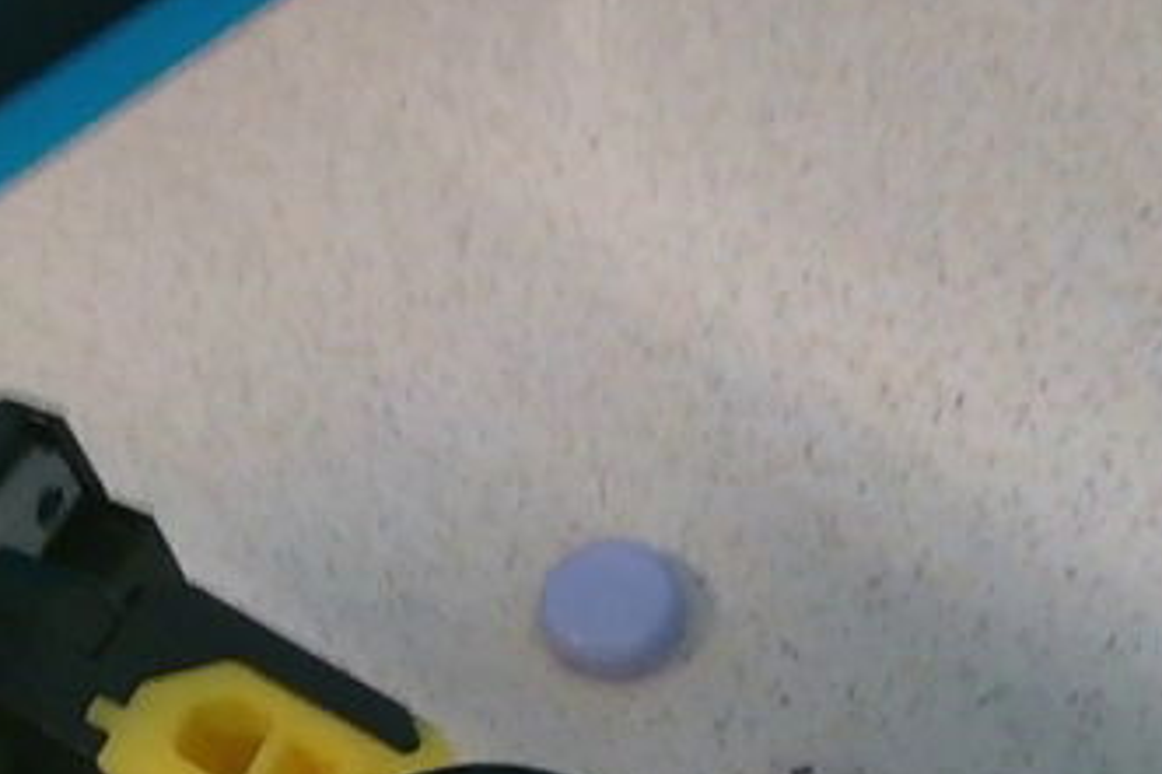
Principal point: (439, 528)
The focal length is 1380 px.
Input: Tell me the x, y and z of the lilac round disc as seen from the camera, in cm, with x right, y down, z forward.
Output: (6.0, 2.5, 45.9)
